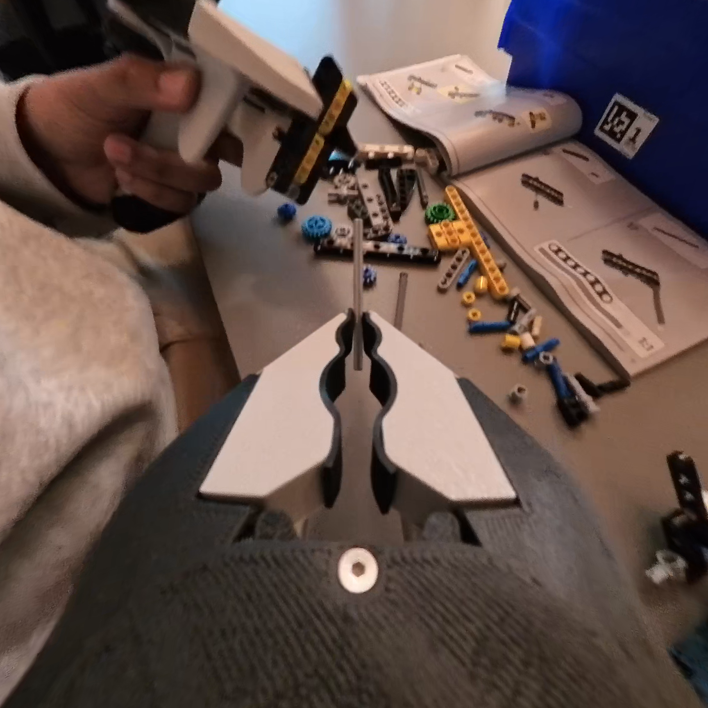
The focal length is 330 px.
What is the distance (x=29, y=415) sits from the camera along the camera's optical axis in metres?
0.113

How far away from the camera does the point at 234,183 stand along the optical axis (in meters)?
0.264

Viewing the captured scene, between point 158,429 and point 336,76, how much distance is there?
0.604ft

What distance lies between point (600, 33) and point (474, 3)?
0.304 meters

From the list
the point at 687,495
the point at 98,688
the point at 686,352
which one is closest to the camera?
the point at 98,688

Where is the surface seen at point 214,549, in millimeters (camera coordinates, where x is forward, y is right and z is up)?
(58, -23, -33)

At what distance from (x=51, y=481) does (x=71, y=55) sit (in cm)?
104.6

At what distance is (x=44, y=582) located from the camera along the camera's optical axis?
12.7 cm

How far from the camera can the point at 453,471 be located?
0.069m

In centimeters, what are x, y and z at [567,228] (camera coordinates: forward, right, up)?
(23.0, 15.3, 9.1)

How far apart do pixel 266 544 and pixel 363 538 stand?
0.374 feet

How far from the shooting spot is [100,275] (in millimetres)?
176

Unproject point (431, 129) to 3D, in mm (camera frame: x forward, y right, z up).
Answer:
(258, 63, 182)

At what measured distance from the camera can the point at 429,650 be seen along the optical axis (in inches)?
1.72

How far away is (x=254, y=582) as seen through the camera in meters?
0.050

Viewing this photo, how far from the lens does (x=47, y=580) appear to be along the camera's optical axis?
5.02 inches

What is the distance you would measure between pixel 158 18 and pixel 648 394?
29.7cm

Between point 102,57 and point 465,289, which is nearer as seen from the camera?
point 465,289

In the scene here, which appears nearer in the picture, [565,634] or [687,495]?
[565,634]

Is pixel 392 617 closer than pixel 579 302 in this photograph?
Yes

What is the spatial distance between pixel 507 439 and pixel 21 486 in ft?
0.472

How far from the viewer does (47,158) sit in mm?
189

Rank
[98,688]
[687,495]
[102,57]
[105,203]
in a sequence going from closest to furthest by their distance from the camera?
[98,688], [687,495], [105,203], [102,57]
